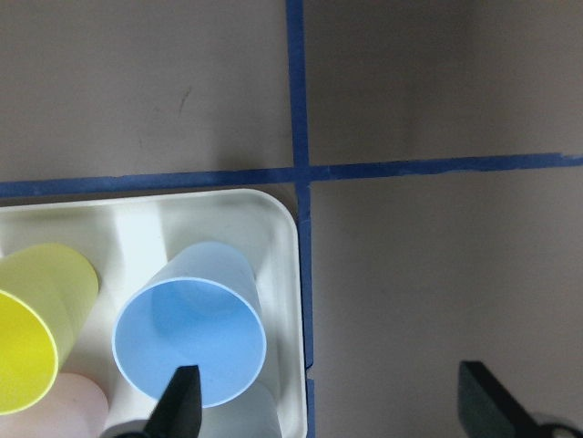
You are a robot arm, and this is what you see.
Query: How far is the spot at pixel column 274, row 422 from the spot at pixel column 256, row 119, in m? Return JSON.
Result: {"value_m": 0.206}
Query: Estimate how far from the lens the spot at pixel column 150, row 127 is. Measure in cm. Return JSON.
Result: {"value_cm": 26.2}
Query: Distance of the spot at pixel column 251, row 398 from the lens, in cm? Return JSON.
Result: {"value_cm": 29.4}
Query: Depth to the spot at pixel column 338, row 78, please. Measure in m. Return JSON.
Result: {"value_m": 0.261}
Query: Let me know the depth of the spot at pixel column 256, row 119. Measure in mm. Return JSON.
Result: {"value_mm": 265}
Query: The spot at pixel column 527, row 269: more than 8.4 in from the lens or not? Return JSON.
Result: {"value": true}
